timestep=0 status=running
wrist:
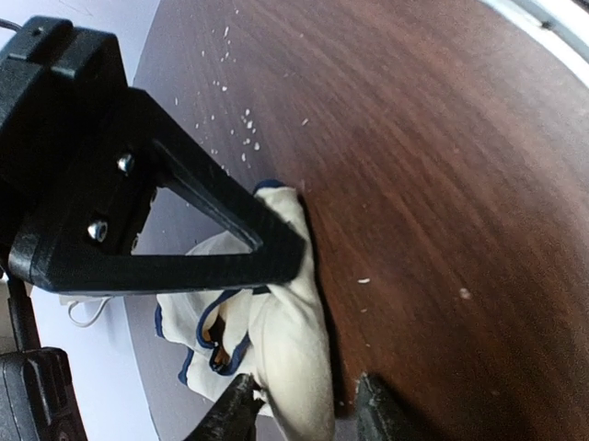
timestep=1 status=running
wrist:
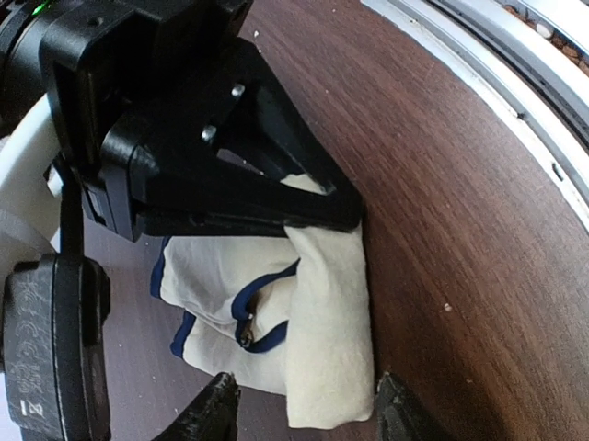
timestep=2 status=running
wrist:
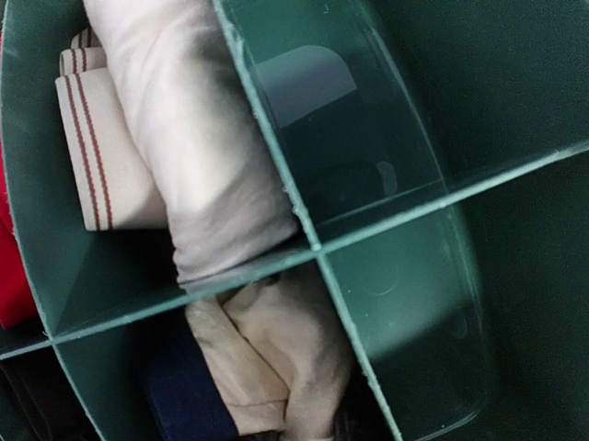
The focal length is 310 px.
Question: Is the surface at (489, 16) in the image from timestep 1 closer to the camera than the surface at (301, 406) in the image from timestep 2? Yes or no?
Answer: No.

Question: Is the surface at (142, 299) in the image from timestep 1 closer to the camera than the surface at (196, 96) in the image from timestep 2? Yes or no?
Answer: No.

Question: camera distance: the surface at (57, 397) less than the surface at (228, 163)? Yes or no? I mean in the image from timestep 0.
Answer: Yes.

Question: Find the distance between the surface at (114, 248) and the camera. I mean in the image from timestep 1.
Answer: 0.362 meters.

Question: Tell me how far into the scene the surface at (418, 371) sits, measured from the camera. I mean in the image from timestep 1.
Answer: 0.102 meters.

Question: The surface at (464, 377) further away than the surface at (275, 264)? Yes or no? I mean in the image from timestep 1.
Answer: No.

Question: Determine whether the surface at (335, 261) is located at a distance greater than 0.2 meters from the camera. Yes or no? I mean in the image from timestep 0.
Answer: No.

